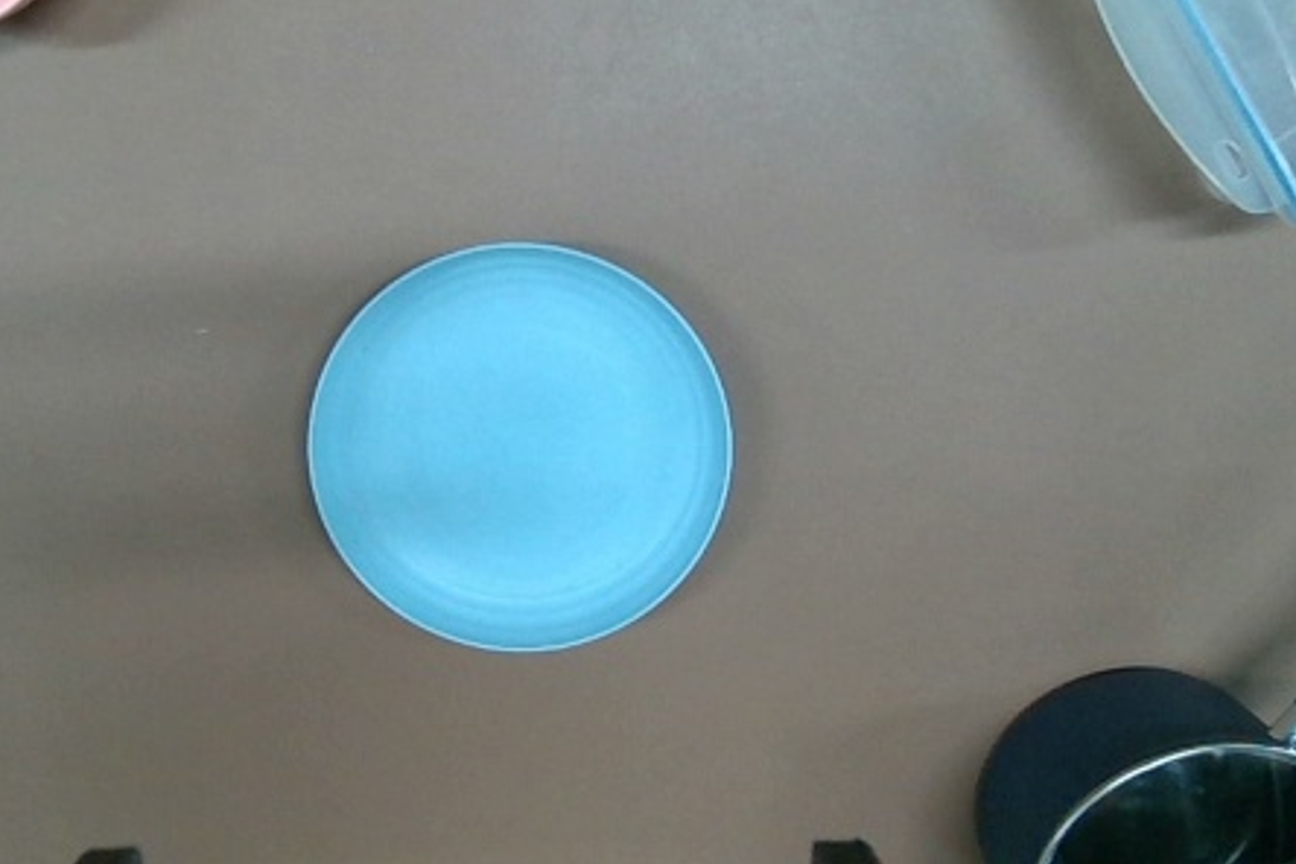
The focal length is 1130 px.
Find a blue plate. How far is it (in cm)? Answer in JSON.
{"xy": [523, 430], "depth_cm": 55.2}
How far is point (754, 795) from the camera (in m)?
0.604
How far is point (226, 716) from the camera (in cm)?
59.3
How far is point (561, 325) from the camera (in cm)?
53.8
